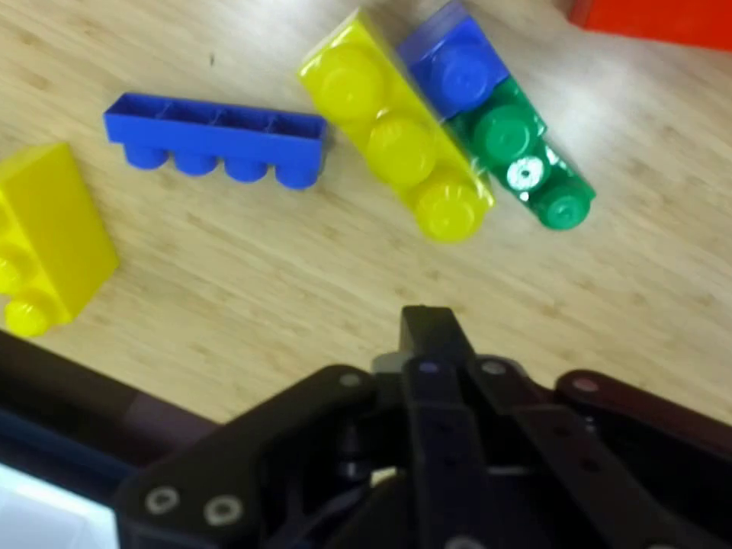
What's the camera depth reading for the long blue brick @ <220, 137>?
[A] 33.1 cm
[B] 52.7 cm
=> A
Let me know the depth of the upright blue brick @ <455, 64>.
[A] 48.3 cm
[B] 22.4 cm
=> B
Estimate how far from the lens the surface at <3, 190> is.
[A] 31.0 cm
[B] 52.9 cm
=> A
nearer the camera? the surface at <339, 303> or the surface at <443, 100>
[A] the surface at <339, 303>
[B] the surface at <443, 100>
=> B
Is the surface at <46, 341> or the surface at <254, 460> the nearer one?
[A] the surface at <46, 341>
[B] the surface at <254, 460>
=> B
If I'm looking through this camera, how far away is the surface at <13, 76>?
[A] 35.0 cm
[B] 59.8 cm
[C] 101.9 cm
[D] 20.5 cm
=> A
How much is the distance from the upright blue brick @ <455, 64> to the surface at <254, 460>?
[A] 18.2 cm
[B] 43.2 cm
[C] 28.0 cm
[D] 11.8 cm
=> A
